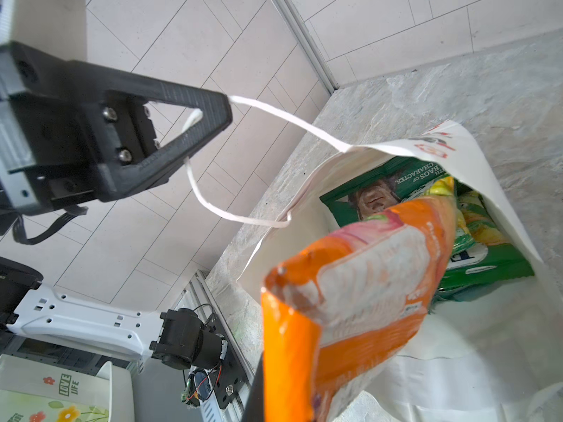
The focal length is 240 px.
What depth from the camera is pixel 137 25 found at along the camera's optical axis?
579 millimetres

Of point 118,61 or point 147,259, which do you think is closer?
point 118,61

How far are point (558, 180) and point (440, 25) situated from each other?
0.395 metres

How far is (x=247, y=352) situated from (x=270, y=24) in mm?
814

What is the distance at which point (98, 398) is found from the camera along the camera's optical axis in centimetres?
57.3

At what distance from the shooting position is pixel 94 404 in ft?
1.830

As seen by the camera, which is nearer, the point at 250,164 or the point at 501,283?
the point at 501,283

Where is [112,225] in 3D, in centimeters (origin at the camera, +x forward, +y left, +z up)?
(63.1, 45.9, -3.9)

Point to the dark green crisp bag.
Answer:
(389,183)

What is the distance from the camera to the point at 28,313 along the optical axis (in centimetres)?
32.5

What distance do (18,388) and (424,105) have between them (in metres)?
1.031

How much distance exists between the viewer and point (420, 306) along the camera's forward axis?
0.114 metres

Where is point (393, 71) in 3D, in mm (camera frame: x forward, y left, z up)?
(660, -299, 344)

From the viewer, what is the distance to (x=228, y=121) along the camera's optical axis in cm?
14.7

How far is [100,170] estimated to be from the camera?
5.71 inches

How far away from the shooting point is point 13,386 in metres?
0.477

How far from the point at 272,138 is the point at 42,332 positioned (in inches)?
27.39

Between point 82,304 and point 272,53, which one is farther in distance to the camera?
point 272,53
